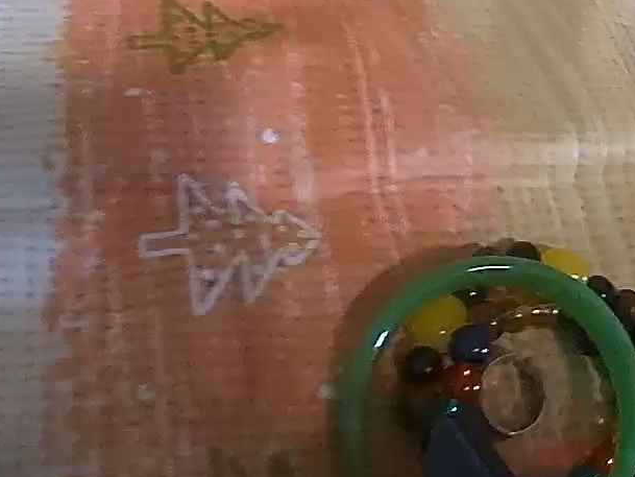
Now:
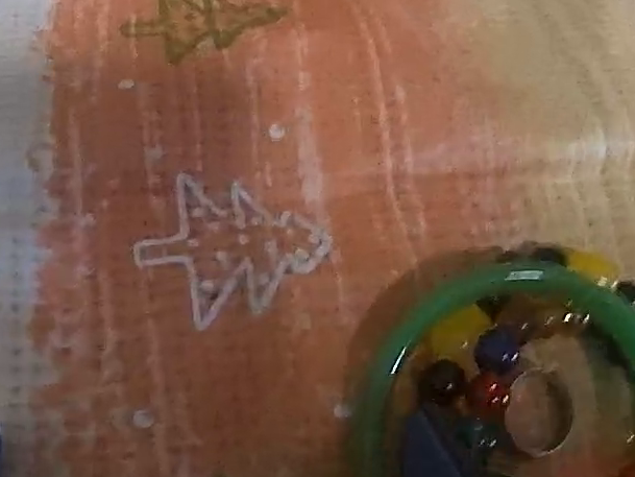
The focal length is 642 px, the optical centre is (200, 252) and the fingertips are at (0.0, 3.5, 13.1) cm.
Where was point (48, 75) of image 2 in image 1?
[60, 83]
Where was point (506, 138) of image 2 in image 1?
[484, 143]
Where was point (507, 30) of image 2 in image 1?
[489, 42]
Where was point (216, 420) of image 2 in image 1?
[213, 397]
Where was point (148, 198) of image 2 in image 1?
[152, 197]
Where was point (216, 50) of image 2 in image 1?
[215, 61]
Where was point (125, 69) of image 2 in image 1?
[132, 78]
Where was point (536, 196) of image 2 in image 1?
[512, 197]
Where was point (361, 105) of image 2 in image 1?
[349, 113]
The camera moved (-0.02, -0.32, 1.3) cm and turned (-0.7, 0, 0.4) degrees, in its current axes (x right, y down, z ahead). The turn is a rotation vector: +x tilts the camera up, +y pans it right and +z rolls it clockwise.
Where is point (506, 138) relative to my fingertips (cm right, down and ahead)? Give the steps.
Match in image 1: (484, 143)
Lens distortion: too large to triangulate
Depth ≈ 14.5 cm
Right of the camera ≈ 7.6 cm
Down from the camera ≈ -2.8 cm
Offset = (right, down, depth) − fingertips = (7.6, -2.8, 14.5) − (0.0, 3.5, 13.1) = (7.6, -6.3, 1.4) cm
Between the fingers? no
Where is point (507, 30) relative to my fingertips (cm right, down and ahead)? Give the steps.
Match in image 1: (489, 42)
Lens distortion: too large to triangulate
Depth ≈ 16.1 cm
Right of the camera ≈ 8.8 cm
Down from the camera ≈ -6.3 cm
Offset = (right, down, depth) − fingertips = (8.8, -6.3, 16.1) − (0.0, 3.5, 13.1) = (8.8, -9.8, 3.0) cm
Between the fingers? no
